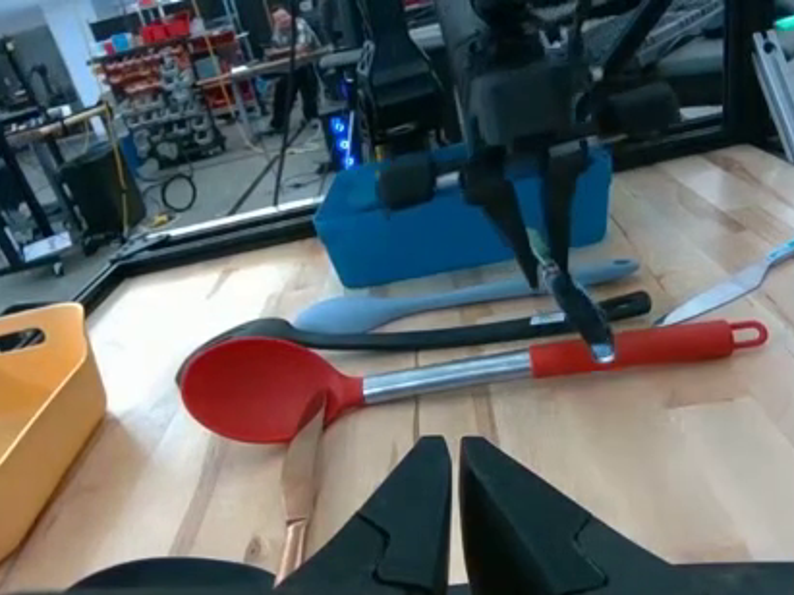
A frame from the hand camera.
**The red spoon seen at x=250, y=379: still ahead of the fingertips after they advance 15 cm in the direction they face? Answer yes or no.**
yes

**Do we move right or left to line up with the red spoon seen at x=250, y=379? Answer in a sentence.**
To line up with the red spoon seen at x=250, y=379, the gripper must shift left.

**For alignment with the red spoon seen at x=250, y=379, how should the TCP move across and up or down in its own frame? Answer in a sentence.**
It's 10.0 cm left and 9.0 cm down in the gripper's frame.

